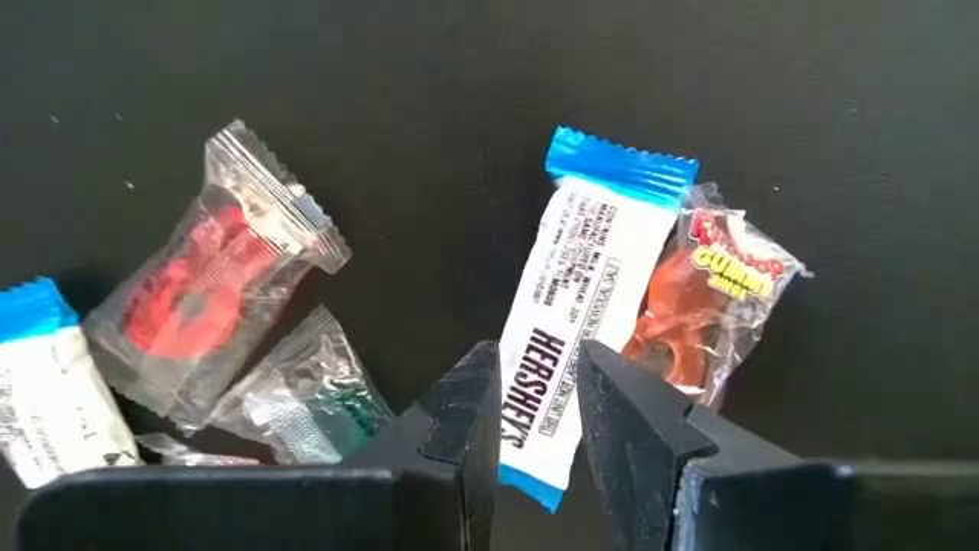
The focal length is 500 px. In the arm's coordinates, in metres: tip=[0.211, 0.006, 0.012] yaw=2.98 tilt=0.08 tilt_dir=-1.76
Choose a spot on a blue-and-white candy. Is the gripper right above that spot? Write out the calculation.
Blue-and-white candy: at (569, 331)
Where the gripper would land: (545, 351)
Offset right in the picture: about 0.005 m
Offset up in the picture: about 0.005 m
Picture right, in the arm's axes = (cos(yaw), sin(yaw)) = (cos(2.98), sin(2.98)) = (-0.987, 0.161)
Picture up, in the arm's axes = (-sin(yaw), cos(yaw)) = (-0.161, -0.987)
Move = offset right * picture right + offset up * picture up = 0.005 * (-0.987, 0.161) + 0.005 * (-0.161, -0.987) = (-0.006, -0.004) m
Goal = tip + move = (0.211, 0.006) + (-0.006, -0.004) = (0.205, 0.002) m
Length of the move = sqrt((-0.006)^2 + (-0.004)^2) = 0.007 m
Lined up (within 0.02 m)? 0.007 < 0.02, so yes
